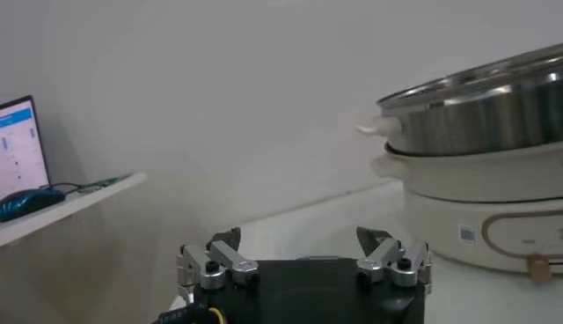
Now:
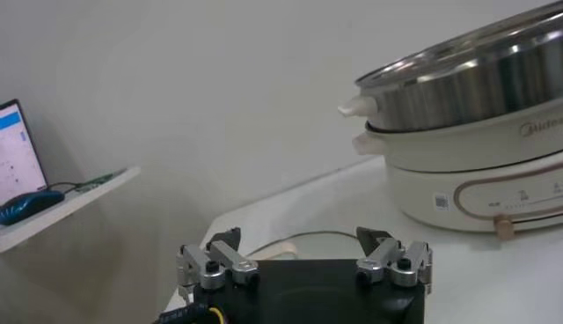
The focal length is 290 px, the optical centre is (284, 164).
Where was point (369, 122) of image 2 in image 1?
[389, 144]
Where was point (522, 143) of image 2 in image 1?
[561, 176]
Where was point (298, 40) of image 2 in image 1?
[317, 58]
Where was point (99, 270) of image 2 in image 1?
[91, 277]
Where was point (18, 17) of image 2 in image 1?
[44, 17]
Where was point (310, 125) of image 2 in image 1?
[323, 144]
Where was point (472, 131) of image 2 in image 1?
[506, 160]
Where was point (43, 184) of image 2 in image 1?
[46, 183]
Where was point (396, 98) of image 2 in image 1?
[421, 120]
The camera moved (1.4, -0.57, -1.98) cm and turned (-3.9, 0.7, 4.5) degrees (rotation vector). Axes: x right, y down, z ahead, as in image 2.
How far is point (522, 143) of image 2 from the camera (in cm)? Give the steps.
Same point in image 1: (561, 176)
Lens distortion: small
Corrected for the turn = (561, 176) rotated by (3.9, -0.7, -4.5) degrees = (554, 135)
Shift in x = 554 − 522 = 32 px
Pixels from centre = 554 − 284 = 270 px
Depth = (focal length × move right − pixels from centre × move ahead) ÷ shift = (290 × 1.4 − 270 × (-1.98)) ÷ 32 = (406 − (-534.6)) ÷ 32 = 940.6 ÷ 32 = 29.4 cm
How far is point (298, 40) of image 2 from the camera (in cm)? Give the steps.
Same point in image 1: (317, 58)
Lens distortion: small
Corrected for the turn = (317, 58) rotated by (3.9, -0.7, -4.5) degrees = (305, 33)
Shift in x = 305 − 298 = 7 px, too small to triangulate
Estimated depth ≈ 67.8 cm
